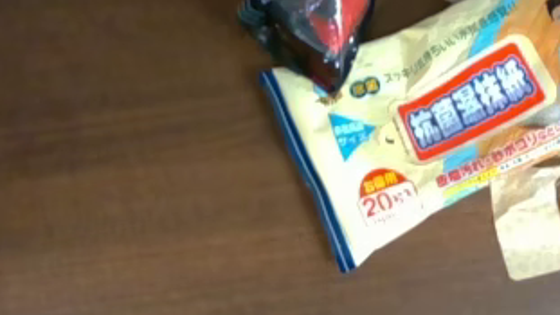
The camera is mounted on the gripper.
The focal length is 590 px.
- estimated 3D distance, the spot at (112, 99) to the spot at (281, 251): 14.1cm
- est. distance the spot at (451, 117) to the spot at (472, 150): 2.5cm
- the spot at (260, 76) depth (from camera): 38.4cm
- the spot at (71, 20) observed depth: 39.5cm
